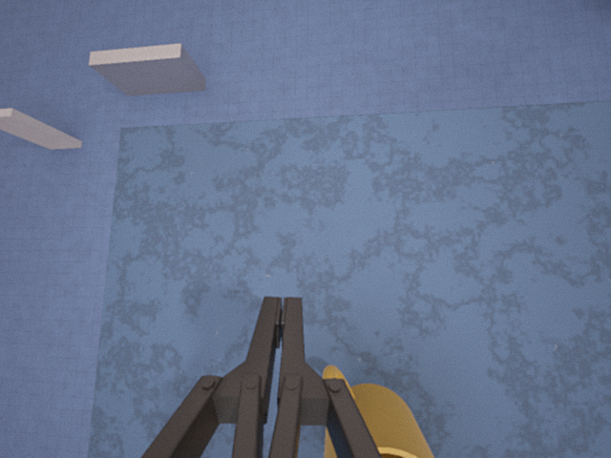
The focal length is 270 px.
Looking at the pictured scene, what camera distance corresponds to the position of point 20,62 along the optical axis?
1500 millimetres

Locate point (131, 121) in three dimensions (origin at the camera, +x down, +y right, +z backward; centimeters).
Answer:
(-54.9, -89.0, -136.6)

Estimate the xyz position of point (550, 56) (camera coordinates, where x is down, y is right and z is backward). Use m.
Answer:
(-0.748, 1.063, -1.160)

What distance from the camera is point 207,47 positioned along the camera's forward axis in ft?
4.49

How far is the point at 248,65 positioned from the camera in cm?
132.8

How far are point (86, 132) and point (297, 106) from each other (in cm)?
111.0

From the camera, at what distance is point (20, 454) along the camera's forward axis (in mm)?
1210

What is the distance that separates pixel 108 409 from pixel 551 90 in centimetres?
170.6

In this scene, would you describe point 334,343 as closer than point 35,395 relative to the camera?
Yes

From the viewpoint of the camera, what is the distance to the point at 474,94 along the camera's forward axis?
117.8cm

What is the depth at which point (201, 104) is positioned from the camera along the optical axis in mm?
1331

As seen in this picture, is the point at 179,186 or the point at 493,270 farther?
the point at 179,186

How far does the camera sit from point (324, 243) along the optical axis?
0.26 metres

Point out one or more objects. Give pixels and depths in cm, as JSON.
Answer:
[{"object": "mug", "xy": [384, 421], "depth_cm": 18.0}]

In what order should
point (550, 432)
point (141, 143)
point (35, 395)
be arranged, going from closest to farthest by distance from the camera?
point (550, 432), point (141, 143), point (35, 395)

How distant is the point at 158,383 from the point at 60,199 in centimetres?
158.1

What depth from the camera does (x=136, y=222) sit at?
0.28 metres

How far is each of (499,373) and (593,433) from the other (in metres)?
0.08
